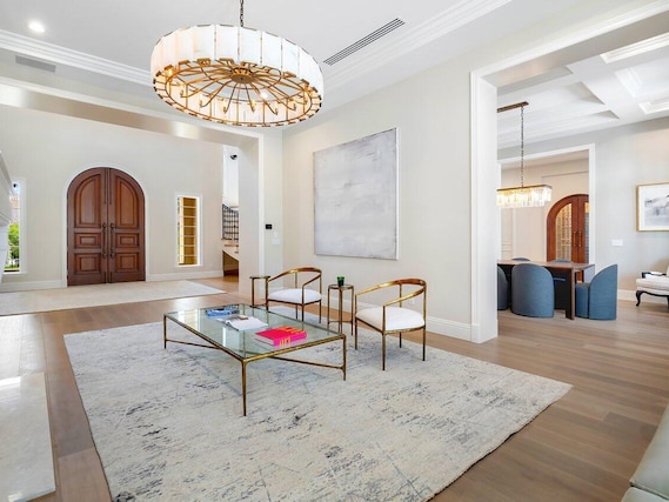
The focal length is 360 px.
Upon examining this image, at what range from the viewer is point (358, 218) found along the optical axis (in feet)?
17.1

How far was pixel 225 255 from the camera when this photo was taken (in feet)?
35.1

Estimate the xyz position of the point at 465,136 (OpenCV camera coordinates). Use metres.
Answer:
(1.42, -1.24, 3.92)

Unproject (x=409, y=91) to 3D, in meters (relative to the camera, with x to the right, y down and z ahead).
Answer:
(0.94, -2.01, 4.52)

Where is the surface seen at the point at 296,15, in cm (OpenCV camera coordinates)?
(-38, -237, 364)

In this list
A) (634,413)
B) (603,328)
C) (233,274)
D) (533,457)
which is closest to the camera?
(533,457)

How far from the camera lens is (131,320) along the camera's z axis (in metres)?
4.87

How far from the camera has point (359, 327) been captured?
4394 mm

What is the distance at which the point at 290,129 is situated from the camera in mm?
6532

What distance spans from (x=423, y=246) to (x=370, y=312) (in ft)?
4.75

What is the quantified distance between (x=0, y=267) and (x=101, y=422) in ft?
5.08

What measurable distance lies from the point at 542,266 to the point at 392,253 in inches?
96.4

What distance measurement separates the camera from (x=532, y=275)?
17.0 feet

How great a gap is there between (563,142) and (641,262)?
8.74ft

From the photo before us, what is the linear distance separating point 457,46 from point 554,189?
714 cm

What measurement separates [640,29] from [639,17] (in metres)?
0.16

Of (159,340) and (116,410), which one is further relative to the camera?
(159,340)

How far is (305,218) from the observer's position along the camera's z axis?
20.6ft

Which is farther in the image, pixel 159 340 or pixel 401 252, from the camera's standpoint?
pixel 401 252

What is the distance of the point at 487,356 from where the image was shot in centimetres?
338

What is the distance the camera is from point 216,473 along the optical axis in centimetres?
170

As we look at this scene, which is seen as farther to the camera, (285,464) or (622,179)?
(622,179)

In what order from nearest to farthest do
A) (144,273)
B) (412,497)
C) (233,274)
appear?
1. (412,497)
2. (144,273)
3. (233,274)
